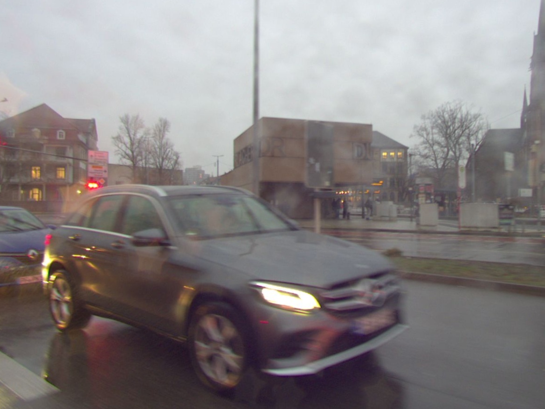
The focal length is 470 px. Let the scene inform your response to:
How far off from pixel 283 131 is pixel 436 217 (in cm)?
1582

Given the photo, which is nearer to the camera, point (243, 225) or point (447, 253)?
point (243, 225)

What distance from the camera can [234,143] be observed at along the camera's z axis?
4607 cm

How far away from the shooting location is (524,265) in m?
9.56

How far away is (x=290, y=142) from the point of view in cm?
3509

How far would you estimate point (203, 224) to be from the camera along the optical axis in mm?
5337

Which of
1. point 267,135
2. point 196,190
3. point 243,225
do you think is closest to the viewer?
point 196,190

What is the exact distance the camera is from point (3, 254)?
782 centimetres

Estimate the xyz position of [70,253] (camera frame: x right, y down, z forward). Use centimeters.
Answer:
(-222, 53, 541)

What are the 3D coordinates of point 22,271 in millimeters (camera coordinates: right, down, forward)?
(-3948, 1031, 7879)

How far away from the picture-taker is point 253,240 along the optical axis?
4.08 metres

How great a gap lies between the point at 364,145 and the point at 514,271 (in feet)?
95.0

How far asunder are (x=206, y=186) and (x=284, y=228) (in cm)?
130

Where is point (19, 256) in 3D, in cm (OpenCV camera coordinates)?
(-402, 80, 792)

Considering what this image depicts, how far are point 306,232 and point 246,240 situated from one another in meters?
1.12

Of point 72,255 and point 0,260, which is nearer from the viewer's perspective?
point 72,255

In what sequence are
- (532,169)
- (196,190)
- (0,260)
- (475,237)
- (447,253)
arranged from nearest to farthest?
(196,190), (0,260), (447,253), (475,237), (532,169)

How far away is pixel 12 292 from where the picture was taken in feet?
26.0

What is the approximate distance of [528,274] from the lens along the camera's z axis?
802 cm

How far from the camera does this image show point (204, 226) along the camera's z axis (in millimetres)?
5391

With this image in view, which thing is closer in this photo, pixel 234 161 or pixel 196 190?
pixel 196 190

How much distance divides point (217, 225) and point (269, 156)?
29.4 metres

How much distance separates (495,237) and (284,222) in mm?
15647
